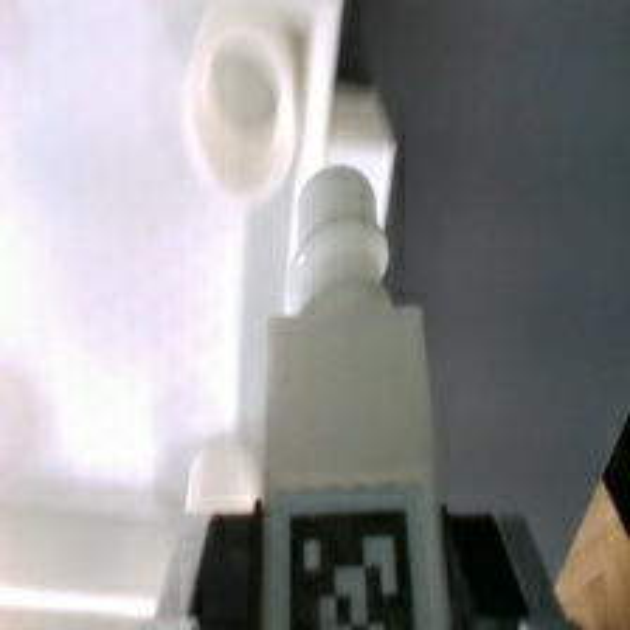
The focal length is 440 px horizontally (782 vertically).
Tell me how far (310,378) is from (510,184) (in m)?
0.14

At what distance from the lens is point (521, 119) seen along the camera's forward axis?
0.17 m

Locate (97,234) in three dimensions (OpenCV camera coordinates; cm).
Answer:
(-8.5, -1.6, 17.0)

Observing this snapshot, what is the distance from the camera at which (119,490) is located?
0.21m

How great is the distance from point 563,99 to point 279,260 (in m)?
0.12

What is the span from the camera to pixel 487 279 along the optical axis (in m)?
0.20

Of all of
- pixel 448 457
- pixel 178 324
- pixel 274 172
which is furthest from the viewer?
pixel 448 457

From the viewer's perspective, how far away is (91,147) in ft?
0.52

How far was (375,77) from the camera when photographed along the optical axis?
0.530 ft

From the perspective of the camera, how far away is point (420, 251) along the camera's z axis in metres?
0.19

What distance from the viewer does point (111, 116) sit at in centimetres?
15.7

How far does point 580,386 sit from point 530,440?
0.092 ft

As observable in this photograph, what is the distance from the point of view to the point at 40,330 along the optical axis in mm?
181

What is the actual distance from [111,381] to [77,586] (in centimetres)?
5.1

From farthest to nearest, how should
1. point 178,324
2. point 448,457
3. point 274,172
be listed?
point 448,457 → point 178,324 → point 274,172

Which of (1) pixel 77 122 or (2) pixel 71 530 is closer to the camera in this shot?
(1) pixel 77 122

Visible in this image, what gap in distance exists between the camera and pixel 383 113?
0.17 meters

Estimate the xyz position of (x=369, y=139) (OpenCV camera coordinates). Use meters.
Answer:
(0.017, -0.032, 0.148)

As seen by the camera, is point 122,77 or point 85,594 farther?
point 85,594

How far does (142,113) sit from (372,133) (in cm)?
8.1

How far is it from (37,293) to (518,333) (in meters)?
0.21

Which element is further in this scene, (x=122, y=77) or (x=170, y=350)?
(x=170, y=350)

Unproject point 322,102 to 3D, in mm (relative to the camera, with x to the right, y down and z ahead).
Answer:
(1, -39, 148)
